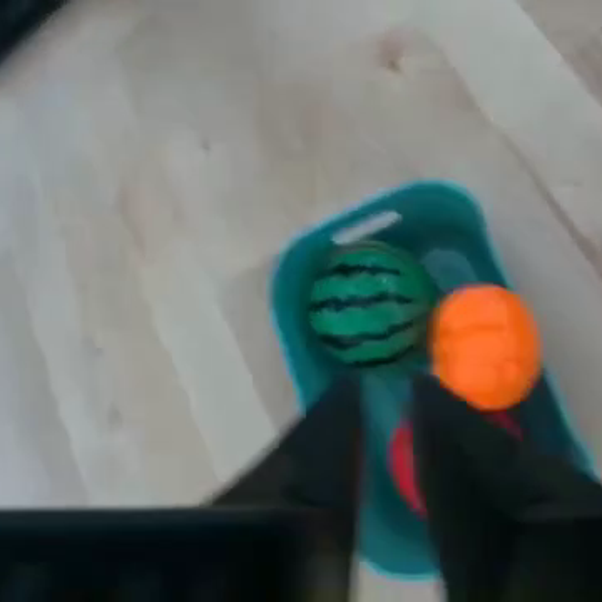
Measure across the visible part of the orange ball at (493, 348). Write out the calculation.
True size: about 4.3 cm
Edges: (430, 348), (540, 348)
Apparent size = 540 - 430 = 110 px
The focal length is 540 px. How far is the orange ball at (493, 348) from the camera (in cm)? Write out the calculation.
Depth = focal length * true size / apparent size = 540 * 4.3 / 110 = 21.1 cm
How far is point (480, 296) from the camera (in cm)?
21.7
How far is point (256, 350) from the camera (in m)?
0.314
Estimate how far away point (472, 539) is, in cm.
7.0
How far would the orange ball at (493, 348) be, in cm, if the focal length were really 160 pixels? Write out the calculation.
Depth = focal length * true size / apparent size = 160 * 4.3 / 110 = 6.3 cm
